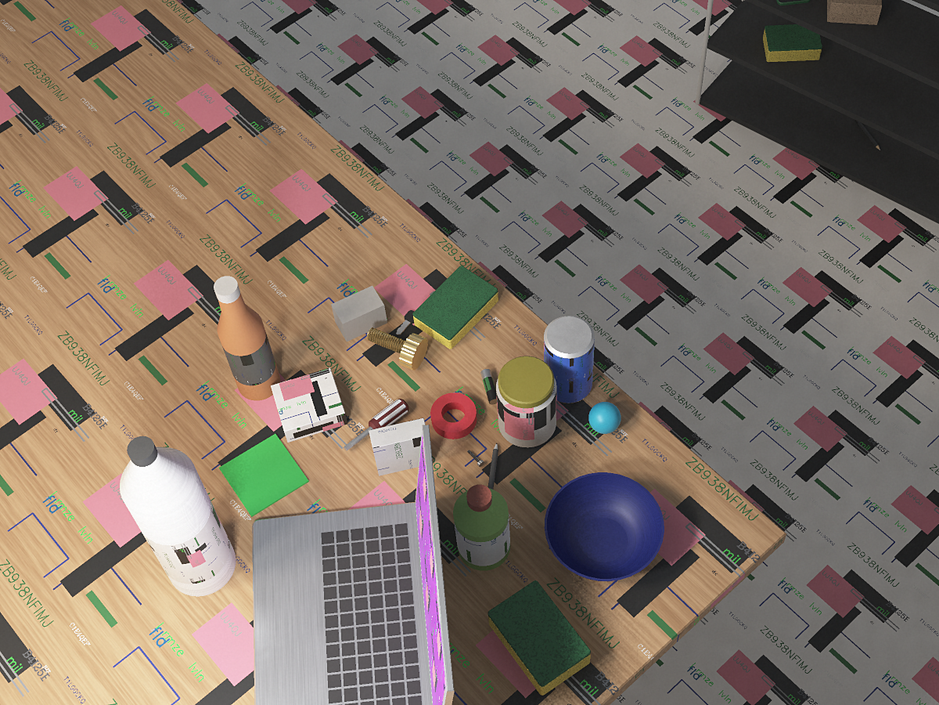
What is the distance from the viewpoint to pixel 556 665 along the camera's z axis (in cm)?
161.5

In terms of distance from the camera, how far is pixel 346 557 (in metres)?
1.731

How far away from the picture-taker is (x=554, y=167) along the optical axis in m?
3.107

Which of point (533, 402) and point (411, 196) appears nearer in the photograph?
point (533, 402)

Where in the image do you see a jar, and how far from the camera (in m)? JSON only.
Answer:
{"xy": [527, 401], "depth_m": 1.722}

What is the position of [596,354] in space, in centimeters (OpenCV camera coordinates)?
(26.4, 0.4, 283.0)

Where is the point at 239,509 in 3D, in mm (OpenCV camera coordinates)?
(-302, 206, 1790)

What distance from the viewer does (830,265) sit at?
292.2 cm

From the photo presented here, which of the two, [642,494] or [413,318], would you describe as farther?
[413,318]

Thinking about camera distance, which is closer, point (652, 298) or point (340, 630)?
point (340, 630)

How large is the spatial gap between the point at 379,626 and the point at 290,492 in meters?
0.231

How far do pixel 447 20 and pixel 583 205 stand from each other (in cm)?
67.3

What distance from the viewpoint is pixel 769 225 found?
298.7 centimetres

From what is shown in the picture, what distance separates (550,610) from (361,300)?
1.720 feet

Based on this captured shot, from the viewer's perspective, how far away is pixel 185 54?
2247 millimetres

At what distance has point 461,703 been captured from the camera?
1635 mm

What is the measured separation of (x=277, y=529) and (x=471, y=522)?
0.279 metres

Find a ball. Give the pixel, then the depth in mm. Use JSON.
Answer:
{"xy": [604, 417], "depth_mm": 1791}

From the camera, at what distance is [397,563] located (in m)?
1.724
